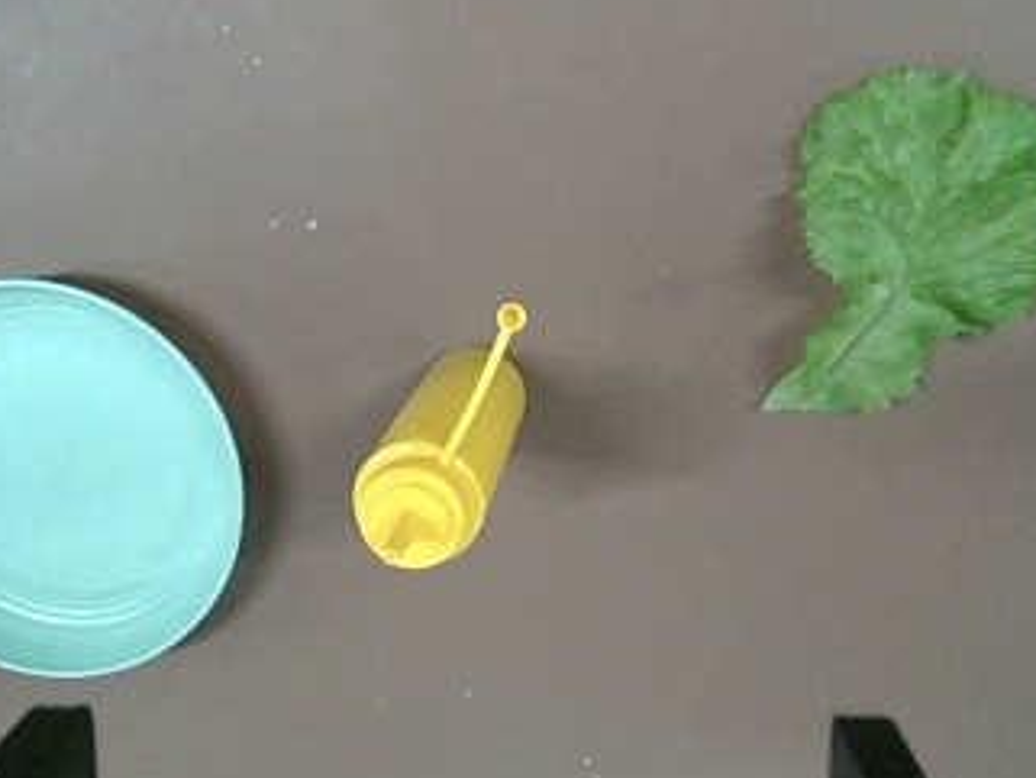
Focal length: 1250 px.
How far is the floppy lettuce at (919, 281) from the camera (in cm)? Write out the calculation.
Actual span ≈ 14.0 cm
Endpoints: (904, 394), (948, 74)
Apparent span = √((948 - 904)² + (394 - 74)²) = 323 px
Depth = focal length × actual span / apparent span = 1250 × 14.0 / 323 = 54.2 cm
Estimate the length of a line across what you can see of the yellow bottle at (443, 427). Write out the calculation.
Actual span ≈ 4.5 cm
Endpoints: (408, 404), (502, 466)
Apparent span = √((502 - 408)² + (466 - 404)²) = 113 px
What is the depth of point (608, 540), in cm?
59.2
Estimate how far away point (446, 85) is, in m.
0.554
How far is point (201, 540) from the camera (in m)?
0.598
